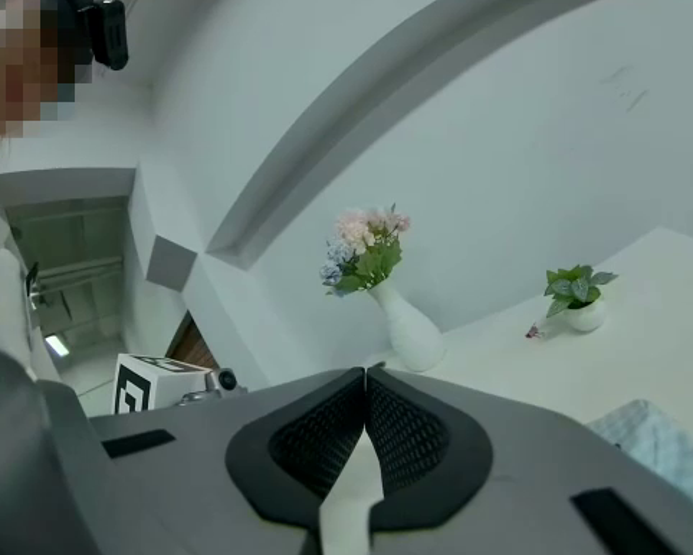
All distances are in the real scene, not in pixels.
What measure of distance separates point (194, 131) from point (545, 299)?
136.8cm

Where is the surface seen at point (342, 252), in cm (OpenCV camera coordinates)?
(-0.6, -4.1, 35.3)

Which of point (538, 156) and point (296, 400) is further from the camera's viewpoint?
point (538, 156)

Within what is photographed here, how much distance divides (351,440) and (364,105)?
80.1cm

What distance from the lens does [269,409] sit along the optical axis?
2.66 inches

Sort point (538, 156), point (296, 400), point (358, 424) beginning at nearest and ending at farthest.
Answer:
point (296, 400) → point (358, 424) → point (538, 156)

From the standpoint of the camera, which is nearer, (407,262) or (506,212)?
(506,212)

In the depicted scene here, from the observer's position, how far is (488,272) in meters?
0.55

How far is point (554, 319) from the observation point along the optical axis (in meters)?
0.25

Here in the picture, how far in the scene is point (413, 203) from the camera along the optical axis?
1.969 ft

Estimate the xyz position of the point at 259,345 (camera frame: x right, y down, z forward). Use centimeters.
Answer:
(-36.6, 28.7, 87.8)

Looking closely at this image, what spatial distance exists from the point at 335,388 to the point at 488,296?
25.34 inches

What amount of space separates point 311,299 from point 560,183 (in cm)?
91.8

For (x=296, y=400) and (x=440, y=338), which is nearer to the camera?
(x=296, y=400)

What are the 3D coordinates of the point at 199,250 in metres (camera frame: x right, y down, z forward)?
(-0.658, -0.109, 0.879)

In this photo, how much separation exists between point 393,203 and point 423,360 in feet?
1.48

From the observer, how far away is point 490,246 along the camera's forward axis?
0.53 metres

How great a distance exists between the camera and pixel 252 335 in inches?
34.54

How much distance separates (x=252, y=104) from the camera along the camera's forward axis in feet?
1.95

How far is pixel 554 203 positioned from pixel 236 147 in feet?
3.39

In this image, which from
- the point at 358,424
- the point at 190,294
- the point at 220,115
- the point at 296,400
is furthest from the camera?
the point at 190,294

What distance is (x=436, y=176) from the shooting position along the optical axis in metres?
0.55

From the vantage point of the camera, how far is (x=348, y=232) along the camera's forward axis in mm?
356
